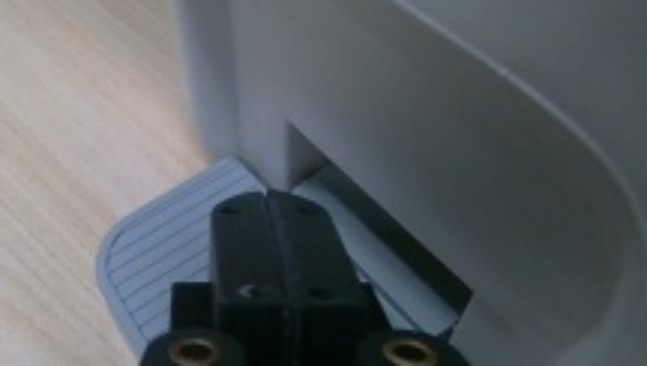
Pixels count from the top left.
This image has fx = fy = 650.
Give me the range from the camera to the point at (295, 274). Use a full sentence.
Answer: The distance between the lens and the point at (295, 274) is 8.1 centimeters.
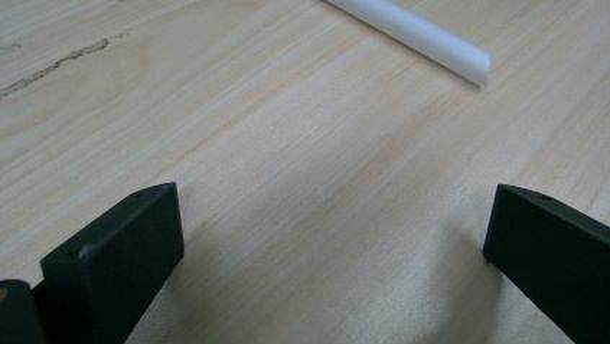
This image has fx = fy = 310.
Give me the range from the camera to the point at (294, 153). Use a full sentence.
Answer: The distance between the lens and the point at (294, 153) is 11.3 centimeters.
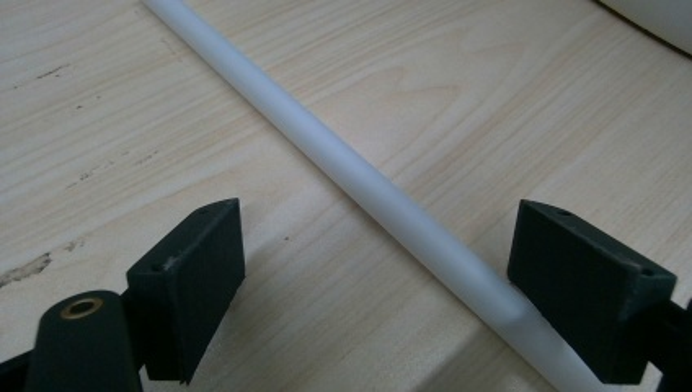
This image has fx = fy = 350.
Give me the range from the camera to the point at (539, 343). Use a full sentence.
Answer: The distance between the lens and the point at (539, 343) is 8.1 centimeters.
